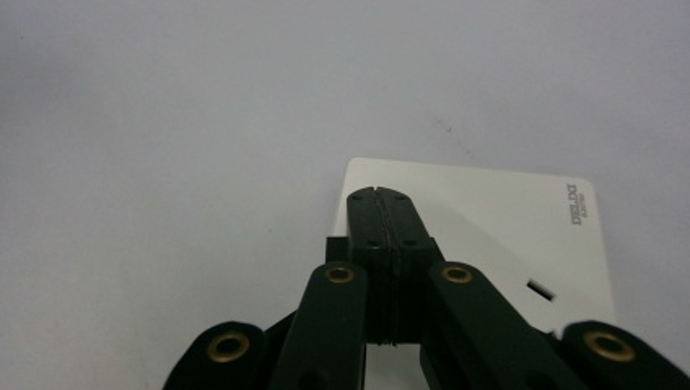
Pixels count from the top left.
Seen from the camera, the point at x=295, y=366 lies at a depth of 4.9 centimetres.
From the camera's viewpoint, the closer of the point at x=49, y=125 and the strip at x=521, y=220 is the strip at x=521, y=220.
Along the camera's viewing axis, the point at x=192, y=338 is 12.9 centimetres out.
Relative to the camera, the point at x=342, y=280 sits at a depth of 7.0 centimetres.
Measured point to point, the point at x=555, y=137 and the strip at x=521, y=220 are 6.5 centimetres apart.
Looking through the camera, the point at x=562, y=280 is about 10.2 centimetres away.
